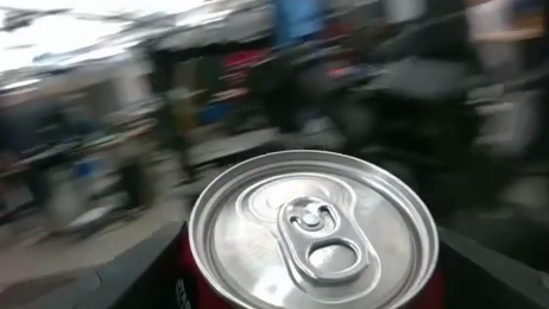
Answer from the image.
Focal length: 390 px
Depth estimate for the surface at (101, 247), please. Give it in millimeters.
~3460 millimeters.
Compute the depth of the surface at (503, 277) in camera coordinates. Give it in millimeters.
~72 millimeters.
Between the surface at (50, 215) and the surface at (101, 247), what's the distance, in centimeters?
~115.0 centimeters.
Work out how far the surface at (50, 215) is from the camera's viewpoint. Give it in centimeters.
~416.7 centimeters.
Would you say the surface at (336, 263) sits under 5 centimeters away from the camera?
No.
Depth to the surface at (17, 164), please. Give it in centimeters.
~406.3 centimeters.
